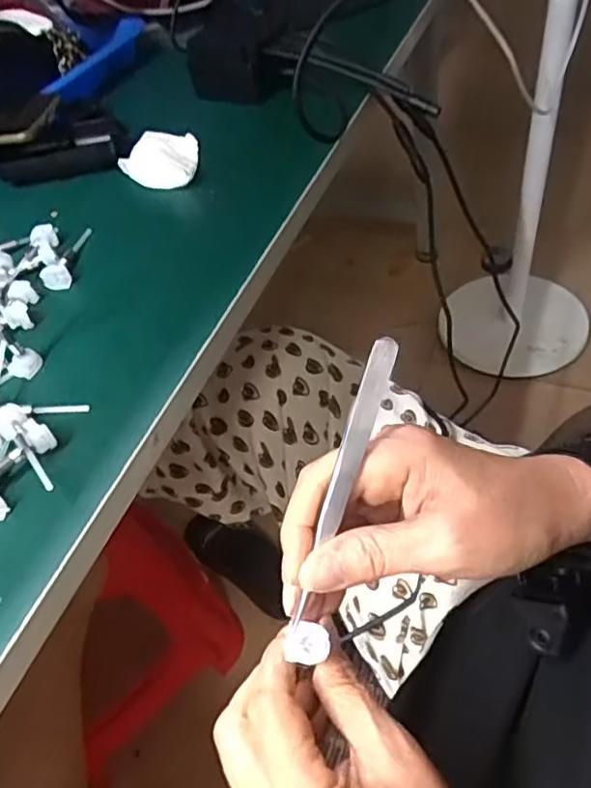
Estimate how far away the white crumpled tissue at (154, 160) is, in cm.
50.7
